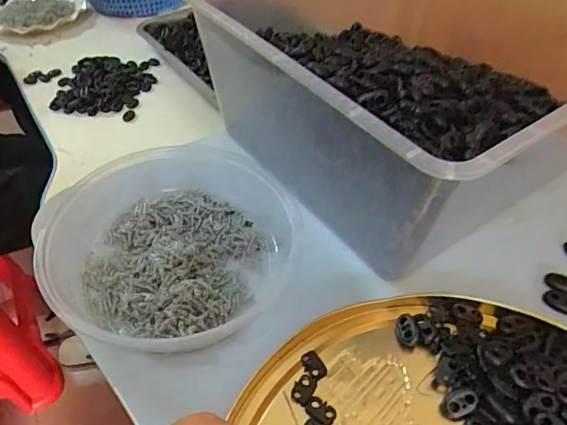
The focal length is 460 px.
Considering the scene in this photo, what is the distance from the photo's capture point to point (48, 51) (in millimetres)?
787

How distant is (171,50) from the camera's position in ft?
2.341

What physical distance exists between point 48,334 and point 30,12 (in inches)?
28.59

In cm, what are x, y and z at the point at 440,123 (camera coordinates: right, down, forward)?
(10.1, -5.7, 30.6)

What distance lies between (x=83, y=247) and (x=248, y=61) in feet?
0.658

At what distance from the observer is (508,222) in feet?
1.351

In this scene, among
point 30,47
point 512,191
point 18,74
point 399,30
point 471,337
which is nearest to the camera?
point 471,337

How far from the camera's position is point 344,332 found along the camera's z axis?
13.07 inches

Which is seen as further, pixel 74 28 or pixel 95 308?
pixel 74 28

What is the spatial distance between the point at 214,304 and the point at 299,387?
82 mm

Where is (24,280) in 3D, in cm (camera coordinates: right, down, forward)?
(-62.7, 16.5, 107.4)

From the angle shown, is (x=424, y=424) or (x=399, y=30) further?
(x=399, y=30)

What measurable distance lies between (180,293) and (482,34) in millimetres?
497

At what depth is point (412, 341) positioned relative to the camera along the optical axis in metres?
0.323

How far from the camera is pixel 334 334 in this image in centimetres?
33.2

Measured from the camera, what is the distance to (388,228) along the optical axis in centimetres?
32.7

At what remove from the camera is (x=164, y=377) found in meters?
0.313

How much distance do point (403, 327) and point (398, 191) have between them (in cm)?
10.2

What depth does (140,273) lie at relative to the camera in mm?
340

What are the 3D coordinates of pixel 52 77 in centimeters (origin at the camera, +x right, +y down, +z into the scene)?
(-37.3, -21.9, 71.9)

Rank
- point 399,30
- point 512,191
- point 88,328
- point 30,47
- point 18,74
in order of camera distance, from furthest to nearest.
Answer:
point 30,47 → point 18,74 → point 399,30 → point 512,191 → point 88,328

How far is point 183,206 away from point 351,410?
0.679 ft

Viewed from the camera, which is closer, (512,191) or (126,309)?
(126,309)
